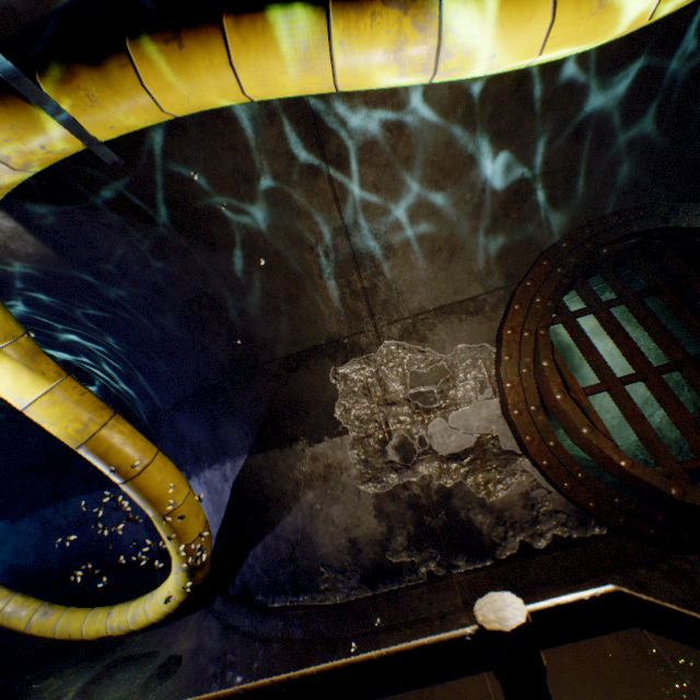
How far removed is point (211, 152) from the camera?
268cm

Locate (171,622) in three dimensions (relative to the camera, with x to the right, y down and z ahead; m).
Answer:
(-2.56, 3.91, 5.01)

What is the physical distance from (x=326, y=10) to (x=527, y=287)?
2732 mm

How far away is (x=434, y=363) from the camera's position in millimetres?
3602

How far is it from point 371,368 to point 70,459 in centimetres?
743

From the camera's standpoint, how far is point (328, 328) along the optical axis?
364 centimetres

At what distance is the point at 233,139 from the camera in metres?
2.64

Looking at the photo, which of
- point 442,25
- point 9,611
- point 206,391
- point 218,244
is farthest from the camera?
point 9,611

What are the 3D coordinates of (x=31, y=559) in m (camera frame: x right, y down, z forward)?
(-6.86, 4.51, 7.54)

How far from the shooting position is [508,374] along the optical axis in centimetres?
331

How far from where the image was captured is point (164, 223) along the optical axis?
308cm

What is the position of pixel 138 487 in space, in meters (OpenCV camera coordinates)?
(-1.90, 1.23, 3.14)

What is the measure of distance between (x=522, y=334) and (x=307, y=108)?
2.62 metres

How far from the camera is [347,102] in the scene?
2.60m

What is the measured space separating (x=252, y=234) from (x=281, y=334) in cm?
102

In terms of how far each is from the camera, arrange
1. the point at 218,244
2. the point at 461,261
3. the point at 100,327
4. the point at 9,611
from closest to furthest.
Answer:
1. the point at 218,244
2. the point at 461,261
3. the point at 100,327
4. the point at 9,611

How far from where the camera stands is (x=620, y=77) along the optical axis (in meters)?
2.82

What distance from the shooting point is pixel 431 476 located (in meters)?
3.52

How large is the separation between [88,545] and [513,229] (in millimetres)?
9509

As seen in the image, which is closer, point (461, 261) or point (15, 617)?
point (461, 261)

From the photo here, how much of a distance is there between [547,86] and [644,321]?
7.09ft

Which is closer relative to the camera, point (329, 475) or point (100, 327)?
point (329, 475)

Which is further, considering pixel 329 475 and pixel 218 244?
pixel 329 475
